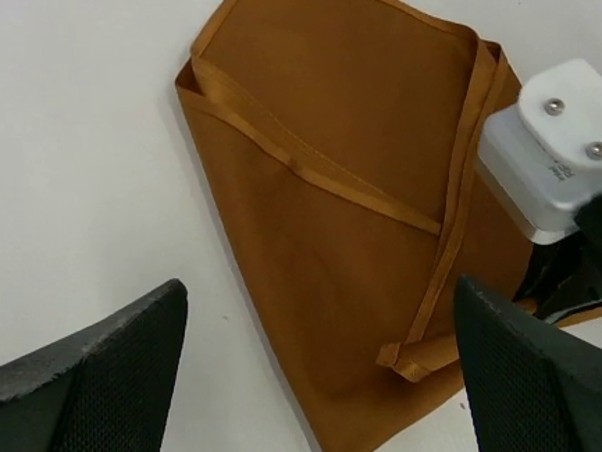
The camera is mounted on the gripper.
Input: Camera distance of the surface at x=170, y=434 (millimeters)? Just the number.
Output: 253
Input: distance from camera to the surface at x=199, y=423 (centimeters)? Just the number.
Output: 25.7
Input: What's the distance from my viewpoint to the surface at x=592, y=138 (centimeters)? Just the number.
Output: 16.2
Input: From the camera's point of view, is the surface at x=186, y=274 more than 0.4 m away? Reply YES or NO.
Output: NO
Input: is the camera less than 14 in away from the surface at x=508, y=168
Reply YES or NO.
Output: YES
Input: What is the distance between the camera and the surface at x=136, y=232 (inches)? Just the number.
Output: 11.4
